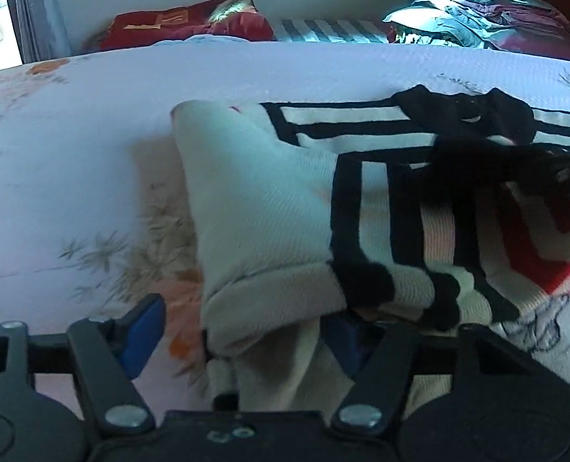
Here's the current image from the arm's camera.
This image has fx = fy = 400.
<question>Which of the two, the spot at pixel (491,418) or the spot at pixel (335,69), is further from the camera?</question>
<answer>spot at pixel (335,69)</answer>
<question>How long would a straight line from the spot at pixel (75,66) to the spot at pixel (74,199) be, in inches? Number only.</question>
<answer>10.9</answer>
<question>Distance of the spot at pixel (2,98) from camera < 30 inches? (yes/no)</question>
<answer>yes</answer>
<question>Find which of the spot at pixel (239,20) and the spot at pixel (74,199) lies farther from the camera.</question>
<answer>spot at pixel (239,20)</answer>
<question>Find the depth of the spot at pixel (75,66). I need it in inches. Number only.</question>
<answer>16.1</answer>
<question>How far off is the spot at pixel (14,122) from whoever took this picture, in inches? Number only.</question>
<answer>12.2</answer>
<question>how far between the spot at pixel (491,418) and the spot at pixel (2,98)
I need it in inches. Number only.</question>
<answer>19.5</answer>
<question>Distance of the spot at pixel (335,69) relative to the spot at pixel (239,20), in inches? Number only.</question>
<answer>40.3</answer>
